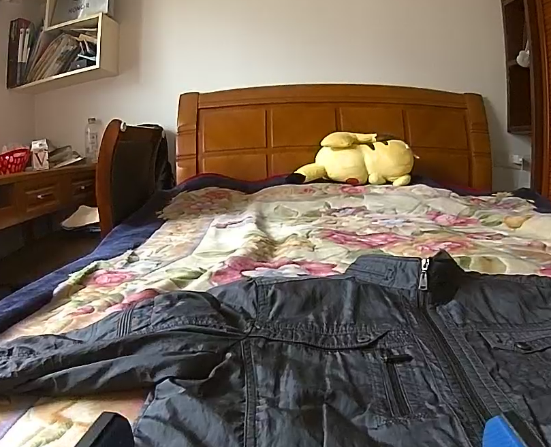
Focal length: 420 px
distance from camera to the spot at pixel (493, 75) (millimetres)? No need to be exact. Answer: Approx. 1812 mm
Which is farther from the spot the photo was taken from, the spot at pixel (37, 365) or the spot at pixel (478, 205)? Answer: The spot at pixel (478, 205)
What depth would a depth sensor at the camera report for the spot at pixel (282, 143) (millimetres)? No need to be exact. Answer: Approx. 1825 mm
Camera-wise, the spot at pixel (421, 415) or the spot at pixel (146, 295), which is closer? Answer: The spot at pixel (421, 415)
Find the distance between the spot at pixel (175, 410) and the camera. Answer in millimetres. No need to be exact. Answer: Approx. 287 mm
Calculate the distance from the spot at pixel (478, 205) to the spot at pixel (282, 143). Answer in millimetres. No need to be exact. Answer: Approx. 861 mm
